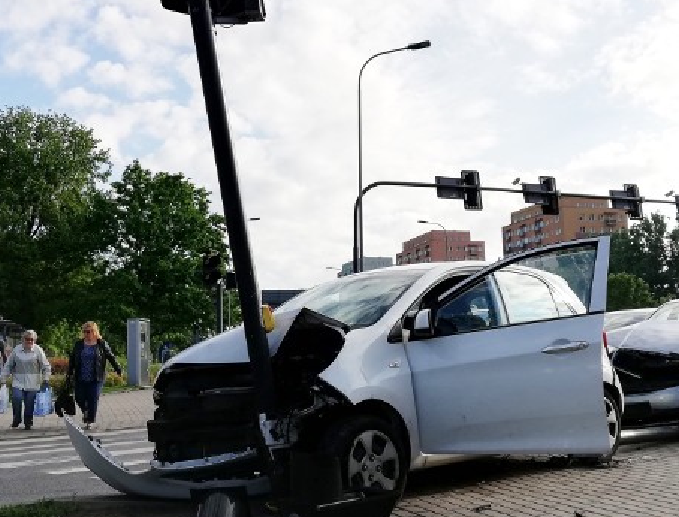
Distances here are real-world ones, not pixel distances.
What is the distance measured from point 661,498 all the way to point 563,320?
1382 millimetres

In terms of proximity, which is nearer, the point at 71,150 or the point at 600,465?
the point at 600,465

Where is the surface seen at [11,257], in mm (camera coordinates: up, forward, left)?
(44, 58425, 19108)

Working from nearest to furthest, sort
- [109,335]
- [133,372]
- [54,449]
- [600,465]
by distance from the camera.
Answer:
1. [600,465]
2. [54,449]
3. [133,372]
4. [109,335]

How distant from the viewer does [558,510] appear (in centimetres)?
640

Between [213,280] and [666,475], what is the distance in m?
14.7

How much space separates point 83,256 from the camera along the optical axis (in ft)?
183

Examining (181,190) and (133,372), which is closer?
(133,372)

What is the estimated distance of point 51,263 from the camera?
57855 mm

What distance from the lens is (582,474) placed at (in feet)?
25.9

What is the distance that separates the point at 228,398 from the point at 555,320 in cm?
228

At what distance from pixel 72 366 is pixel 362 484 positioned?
8741 mm

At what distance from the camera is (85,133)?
62180mm

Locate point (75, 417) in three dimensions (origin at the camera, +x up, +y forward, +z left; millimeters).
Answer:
(-2848, 17886, 4714)

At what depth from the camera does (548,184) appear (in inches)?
1133

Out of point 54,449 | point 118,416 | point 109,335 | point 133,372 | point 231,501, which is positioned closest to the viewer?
point 231,501

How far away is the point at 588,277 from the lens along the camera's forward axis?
6756mm

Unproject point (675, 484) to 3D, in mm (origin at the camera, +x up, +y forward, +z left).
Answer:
(-1676, 7217, -2482)

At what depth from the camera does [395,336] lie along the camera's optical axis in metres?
6.78

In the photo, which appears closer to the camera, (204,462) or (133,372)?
(204,462)

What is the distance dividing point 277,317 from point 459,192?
21160 mm

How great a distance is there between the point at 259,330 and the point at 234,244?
1.81 feet

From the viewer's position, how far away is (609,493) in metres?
6.94
